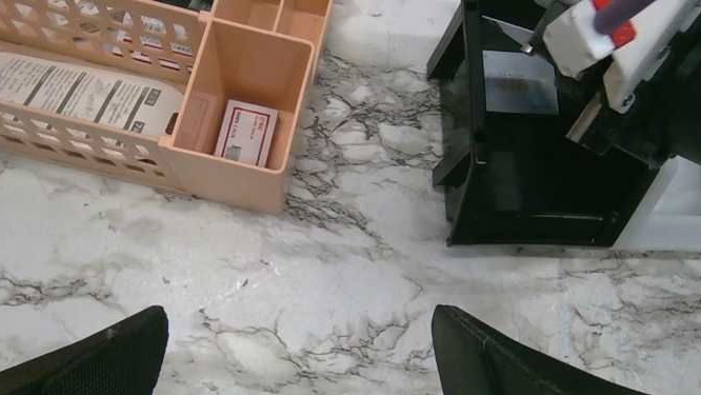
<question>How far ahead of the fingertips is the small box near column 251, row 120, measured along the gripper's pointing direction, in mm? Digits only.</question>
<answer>205</answer>
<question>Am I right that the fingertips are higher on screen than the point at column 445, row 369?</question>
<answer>yes</answer>
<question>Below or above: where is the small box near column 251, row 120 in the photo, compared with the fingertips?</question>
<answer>above</answer>
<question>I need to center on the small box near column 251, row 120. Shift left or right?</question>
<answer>left</answer>
